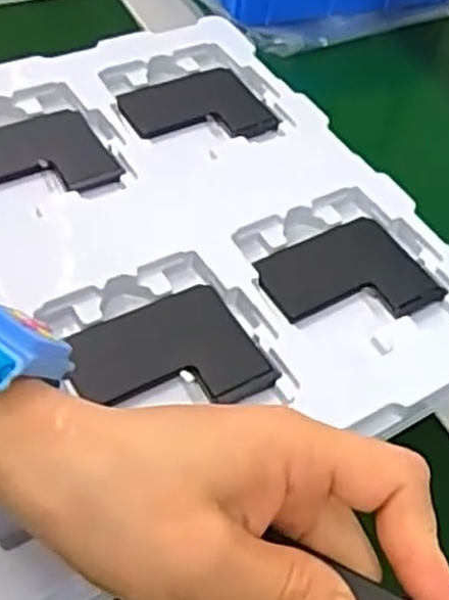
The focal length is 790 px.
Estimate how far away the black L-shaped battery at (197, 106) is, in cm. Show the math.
Edge pixels: (118, 110), (268, 107)
Actual size: about 8.6 cm
Apparent size = sqrt((268 - 118)^2 + (110 - 107)^2) = 150 px
Depth = focal length * actual size / apparent size = 790 * 8.6 / 150 = 45.3 cm
